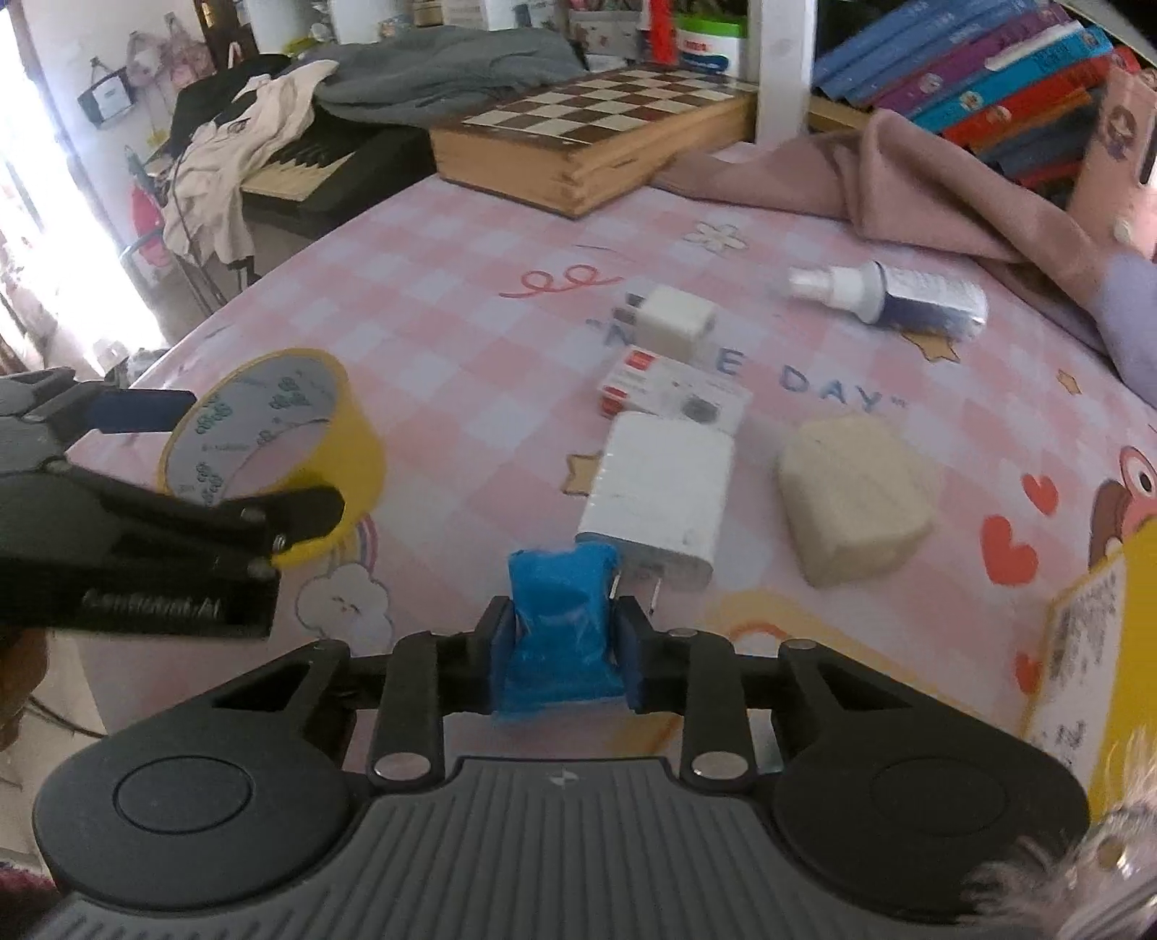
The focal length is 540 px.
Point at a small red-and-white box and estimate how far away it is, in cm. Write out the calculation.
Location: (672, 394)
Edge pixels: (604, 377), (748, 402)
Apparent size = √((748 − 604)² + (402 − 377)²) = 146 px
Real size ≈ 5.7 cm
Distance from the camera = focal length × real size / apparent size = 540 × 5.7 / 146 = 21.1 cm
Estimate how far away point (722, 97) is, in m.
0.343
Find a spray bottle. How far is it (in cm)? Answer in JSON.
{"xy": [889, 289], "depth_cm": 21.4}
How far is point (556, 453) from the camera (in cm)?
21.0
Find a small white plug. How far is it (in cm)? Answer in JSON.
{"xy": [676, 318], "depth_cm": 21.3}
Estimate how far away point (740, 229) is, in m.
0.294
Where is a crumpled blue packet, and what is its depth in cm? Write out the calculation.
Location: (560, 629)
Edge pixels: (550, 550), (558, 706)
Apparent size = √((558 − 550)² + (706 − 550)²) = 156 px
Real size ≈ 3.9 cm
Distance from the camera = focal length × real size / apparent size = 540 × 3.9 / 156 = 13.5 cm
